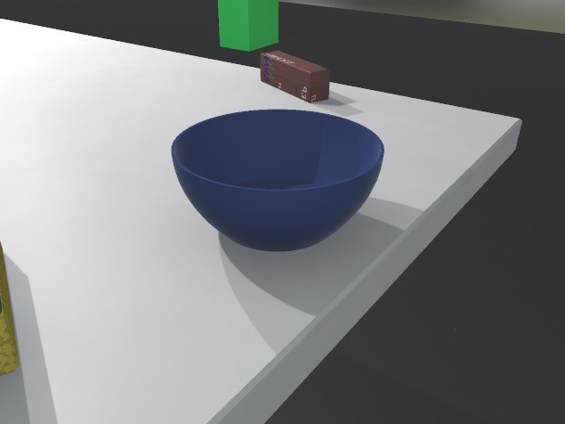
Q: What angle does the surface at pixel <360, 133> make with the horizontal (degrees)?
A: 85
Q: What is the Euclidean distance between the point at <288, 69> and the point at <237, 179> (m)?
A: 0.21
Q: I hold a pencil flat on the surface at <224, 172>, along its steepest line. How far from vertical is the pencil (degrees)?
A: 33
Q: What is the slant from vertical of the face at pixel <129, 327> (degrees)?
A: 90
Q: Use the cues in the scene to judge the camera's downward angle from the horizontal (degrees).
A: 29
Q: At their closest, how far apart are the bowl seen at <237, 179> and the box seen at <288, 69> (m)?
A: 0.16
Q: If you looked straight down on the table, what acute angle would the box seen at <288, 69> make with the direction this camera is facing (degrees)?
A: 34
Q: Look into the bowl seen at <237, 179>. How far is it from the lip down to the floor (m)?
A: 0.04
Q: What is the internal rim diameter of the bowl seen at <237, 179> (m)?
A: 0.11
